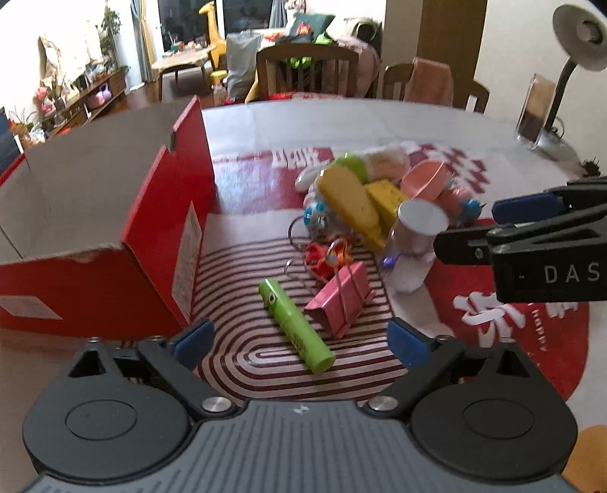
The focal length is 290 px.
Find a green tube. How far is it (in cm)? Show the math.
Location: (295, 326)
Edge pixels: (284, 333), (305, 317)
Apparent size = √((305 − 284)² + (333 − 317)²) = 26 px
True size ≈ 1.7 cm
Depth = focal length × true size ÷ apparent size = 290 × 1.7 ÷ 26 = 19.0 cm
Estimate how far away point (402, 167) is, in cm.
29.3
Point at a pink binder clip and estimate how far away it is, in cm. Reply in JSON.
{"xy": [340, 300], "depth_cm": 19.0}
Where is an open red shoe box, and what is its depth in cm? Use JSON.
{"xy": [95, 288], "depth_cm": 12.7}
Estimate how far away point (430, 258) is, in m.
0.19
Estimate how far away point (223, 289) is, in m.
0.22
